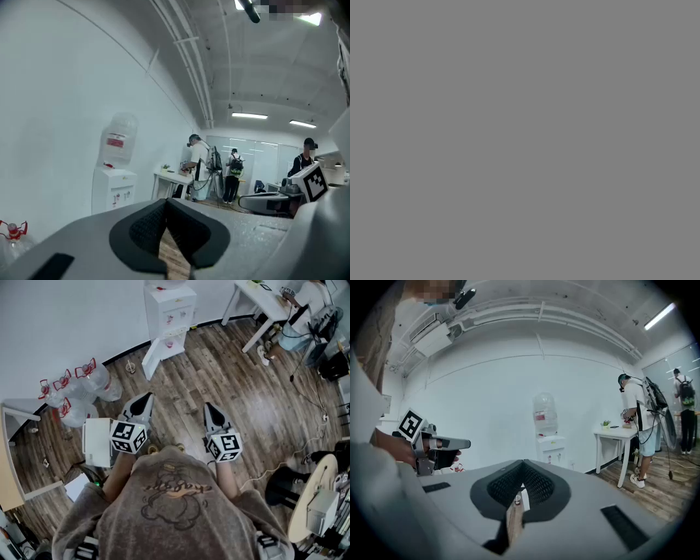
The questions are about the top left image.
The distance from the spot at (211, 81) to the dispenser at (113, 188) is 354 centimeters.
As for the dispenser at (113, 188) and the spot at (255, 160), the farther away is the spot at (255, 160).
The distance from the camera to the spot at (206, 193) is 145 centimeters.
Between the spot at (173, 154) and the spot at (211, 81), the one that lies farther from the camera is the spot at (211, 81).
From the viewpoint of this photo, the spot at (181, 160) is 275 centimeters away.
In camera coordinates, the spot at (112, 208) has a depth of 62 centimeters.
